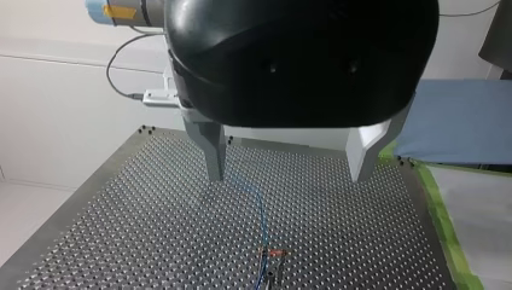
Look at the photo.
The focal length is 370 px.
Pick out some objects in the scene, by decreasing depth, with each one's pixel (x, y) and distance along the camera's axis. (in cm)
blue sheet: [449, 121], 120.7 cm
white sheet: [478, 206], 89.6 cm
blue cable: [262, 220], 77.9 cm

